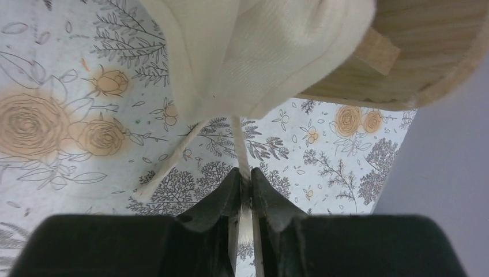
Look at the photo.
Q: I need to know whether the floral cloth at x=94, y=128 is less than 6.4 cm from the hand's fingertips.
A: No
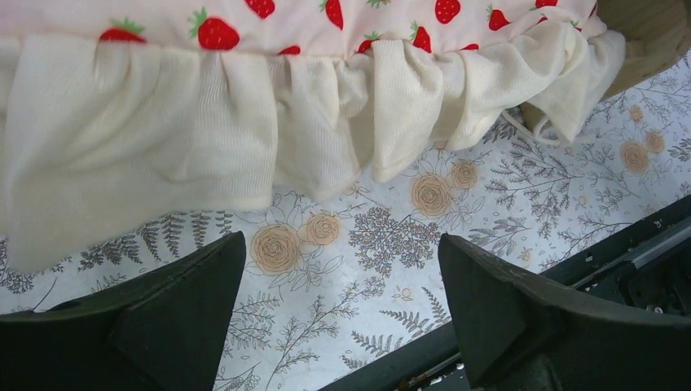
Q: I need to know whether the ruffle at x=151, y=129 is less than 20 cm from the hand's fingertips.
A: Yes
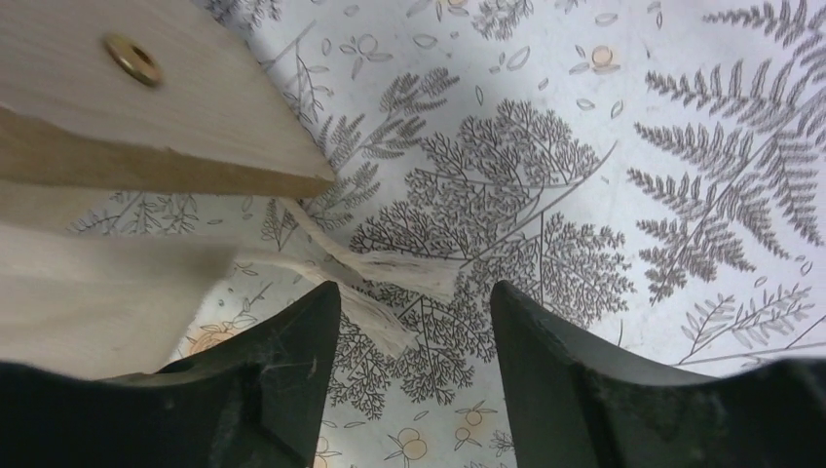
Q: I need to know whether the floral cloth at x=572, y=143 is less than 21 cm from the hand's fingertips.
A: Yes
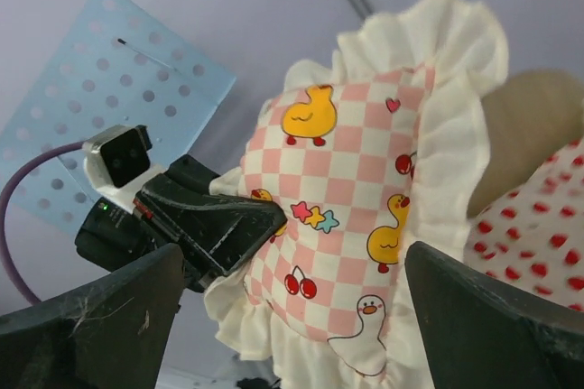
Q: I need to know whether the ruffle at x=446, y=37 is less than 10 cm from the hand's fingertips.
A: No
